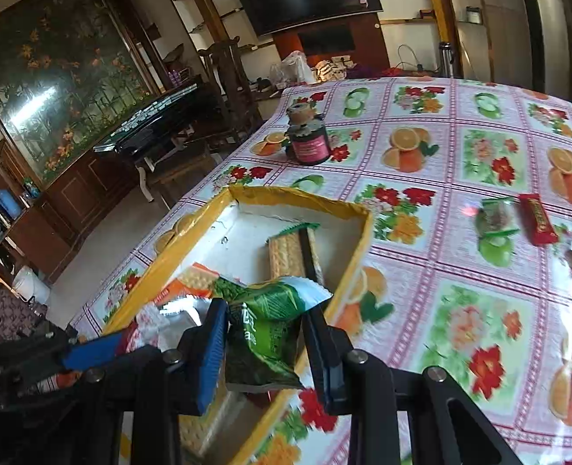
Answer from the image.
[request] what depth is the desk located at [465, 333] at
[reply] 16.6 centimetres
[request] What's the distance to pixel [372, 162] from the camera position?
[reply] 35.2 centimetres
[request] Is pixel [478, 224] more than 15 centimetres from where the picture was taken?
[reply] yes
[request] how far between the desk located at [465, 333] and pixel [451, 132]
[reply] 27.5 centimetres
